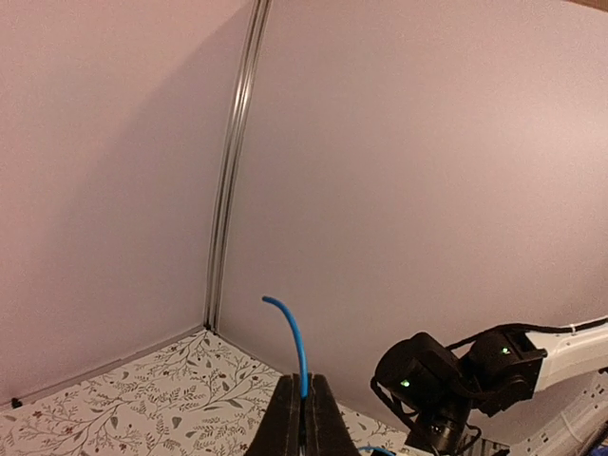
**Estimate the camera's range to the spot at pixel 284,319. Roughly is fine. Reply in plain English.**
The spot at pixel 284,319 is at a depth of 0.76 m.

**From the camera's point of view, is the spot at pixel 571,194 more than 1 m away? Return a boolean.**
false

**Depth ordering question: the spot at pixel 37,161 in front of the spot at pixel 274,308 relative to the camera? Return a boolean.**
true

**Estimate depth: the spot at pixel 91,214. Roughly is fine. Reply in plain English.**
Relative to the camera, the spot at pixel 91,214 sits at a depth of 0.51 m.

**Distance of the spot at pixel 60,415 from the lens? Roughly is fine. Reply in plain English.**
Measured from the camera, the spot at pixel 60,415 is 0.40 m away.

